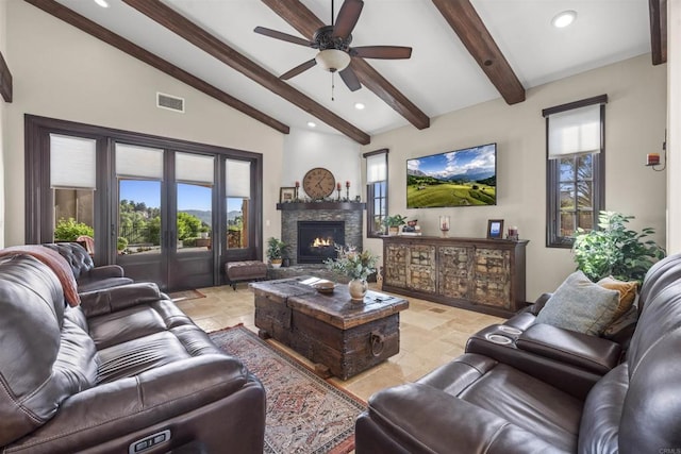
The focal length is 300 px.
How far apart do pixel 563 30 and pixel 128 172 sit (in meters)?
5.85

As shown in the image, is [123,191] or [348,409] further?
[123,191]

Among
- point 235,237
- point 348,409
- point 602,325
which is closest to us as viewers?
point 602,325

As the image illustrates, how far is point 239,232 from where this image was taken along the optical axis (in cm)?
580

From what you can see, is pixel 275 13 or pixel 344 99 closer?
pixel 275 13

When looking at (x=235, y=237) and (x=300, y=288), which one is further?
(x=235, y=237)

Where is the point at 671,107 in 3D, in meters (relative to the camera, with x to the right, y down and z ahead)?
(2.59, -0.93, 2.38)

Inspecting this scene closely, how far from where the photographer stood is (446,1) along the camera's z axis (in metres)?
2.90

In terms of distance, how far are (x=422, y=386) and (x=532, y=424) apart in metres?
0.47

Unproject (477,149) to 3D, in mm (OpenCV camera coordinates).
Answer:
(2010, -1142, 4484)

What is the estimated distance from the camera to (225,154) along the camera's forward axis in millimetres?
5516

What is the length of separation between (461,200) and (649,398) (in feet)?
14.4

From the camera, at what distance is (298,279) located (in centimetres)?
353

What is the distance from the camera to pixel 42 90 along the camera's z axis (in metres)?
3.91

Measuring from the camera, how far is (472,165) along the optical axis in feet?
14.9

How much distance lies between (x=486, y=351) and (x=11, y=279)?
6.98 ft

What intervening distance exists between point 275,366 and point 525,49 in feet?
14.0

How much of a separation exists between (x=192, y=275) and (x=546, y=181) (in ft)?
18.3

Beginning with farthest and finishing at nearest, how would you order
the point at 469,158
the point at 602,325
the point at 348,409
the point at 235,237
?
1. the point at 235,237
2. the point at 469,158
3. the point at 348,409
4. the point at 602,325

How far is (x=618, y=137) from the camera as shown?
3436 mm

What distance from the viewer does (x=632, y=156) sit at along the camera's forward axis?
3.36 metres

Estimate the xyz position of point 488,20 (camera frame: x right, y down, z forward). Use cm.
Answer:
(155, -215, 318)

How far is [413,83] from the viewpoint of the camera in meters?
4.42
